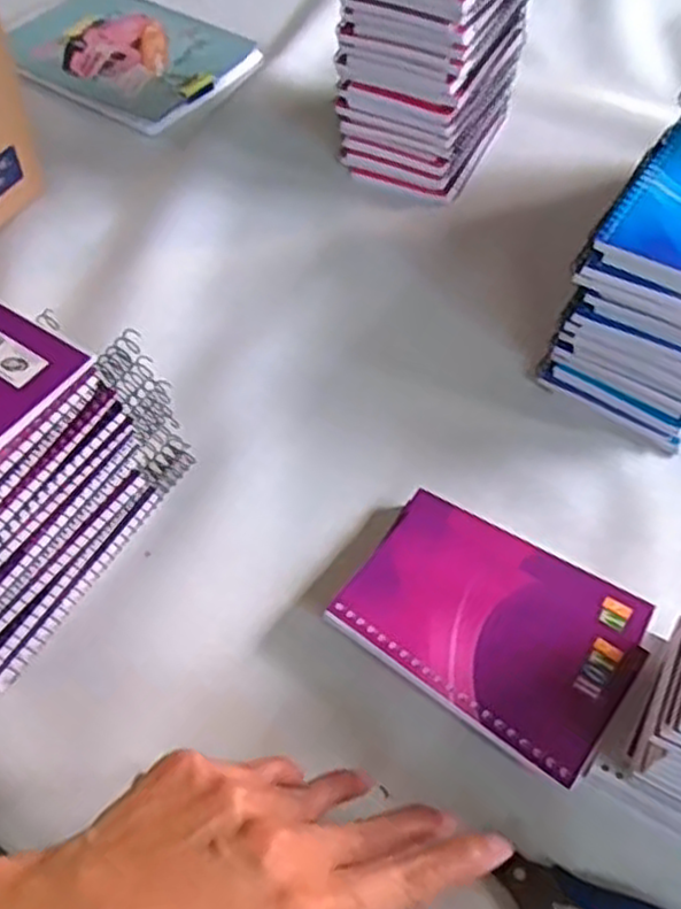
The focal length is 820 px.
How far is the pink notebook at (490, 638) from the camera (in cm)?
40.1
